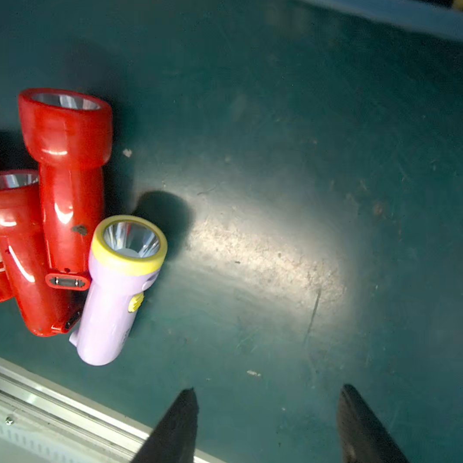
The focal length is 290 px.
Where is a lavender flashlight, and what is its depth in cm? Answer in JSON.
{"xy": [127, 254], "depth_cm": 18.5}
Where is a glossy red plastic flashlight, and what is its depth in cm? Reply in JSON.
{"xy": [66, 119], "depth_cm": 15.5}
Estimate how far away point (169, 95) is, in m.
0.180
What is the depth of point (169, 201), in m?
0.206
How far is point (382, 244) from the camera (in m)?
0.188
